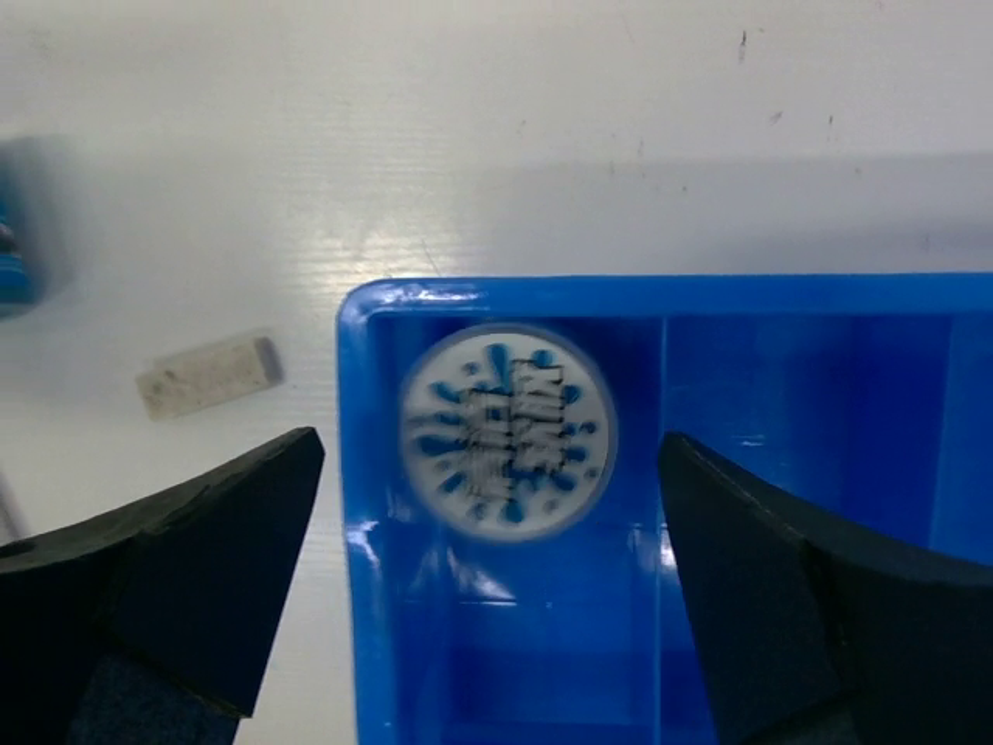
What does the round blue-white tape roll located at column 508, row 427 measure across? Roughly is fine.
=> Around 0.06 metres, I'd say.
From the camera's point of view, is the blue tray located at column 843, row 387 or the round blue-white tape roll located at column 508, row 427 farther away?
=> It's the blue tray.
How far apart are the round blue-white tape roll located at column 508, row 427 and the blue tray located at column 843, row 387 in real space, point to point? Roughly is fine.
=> Around 0.14 metres.
